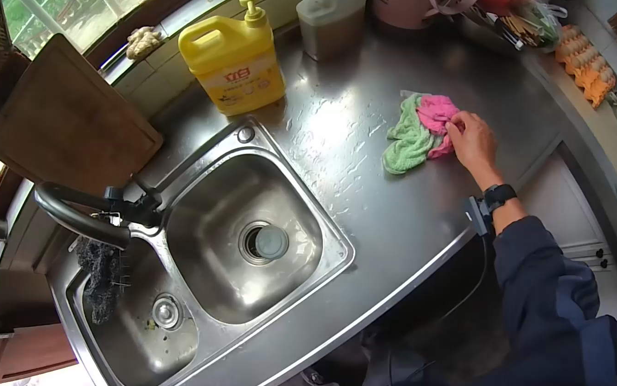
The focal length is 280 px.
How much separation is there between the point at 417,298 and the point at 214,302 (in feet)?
2.546

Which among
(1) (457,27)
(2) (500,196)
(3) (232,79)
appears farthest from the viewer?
(1) (457,27)

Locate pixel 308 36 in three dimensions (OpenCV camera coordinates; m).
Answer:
(-0.009, -0.337, 0.542)

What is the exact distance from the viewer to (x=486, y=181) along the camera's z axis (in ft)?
1.263

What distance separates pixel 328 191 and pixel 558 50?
874mm

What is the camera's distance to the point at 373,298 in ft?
1.508

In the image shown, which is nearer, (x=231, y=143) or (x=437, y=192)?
(x=437, y=192)

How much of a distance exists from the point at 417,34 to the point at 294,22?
35.0 cm

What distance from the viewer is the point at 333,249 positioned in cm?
51.7

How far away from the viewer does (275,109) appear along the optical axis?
22.61 inches

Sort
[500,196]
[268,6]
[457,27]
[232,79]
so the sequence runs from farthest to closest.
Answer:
[457,27], [268,6], [232,79], [500,196]

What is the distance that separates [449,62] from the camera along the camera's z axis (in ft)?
2.318

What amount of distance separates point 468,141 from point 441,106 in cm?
11.1

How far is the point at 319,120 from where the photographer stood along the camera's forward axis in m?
0.558

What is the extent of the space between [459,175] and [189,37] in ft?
1.861

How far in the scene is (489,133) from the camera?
1.380 ft

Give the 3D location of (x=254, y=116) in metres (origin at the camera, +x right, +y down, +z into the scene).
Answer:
(-0.114, -0.159, 0.568)

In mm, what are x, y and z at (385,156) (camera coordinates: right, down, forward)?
(143, -70, 510)

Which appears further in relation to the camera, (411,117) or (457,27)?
(457,27)

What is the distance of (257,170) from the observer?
0.650m

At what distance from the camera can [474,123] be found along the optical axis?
422mm

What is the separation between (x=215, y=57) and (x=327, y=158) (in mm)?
275
